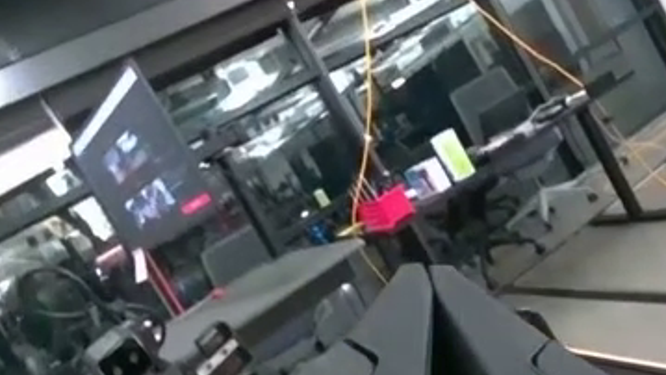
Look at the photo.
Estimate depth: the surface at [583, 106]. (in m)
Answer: 2.846 m
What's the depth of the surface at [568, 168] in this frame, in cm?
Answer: 455.4 cm
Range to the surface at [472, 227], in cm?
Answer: 371.4 cm
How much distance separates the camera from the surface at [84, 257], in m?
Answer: 3.577 m
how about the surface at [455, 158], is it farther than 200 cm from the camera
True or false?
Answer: true
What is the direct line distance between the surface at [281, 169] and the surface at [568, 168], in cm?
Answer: 223.1 cm
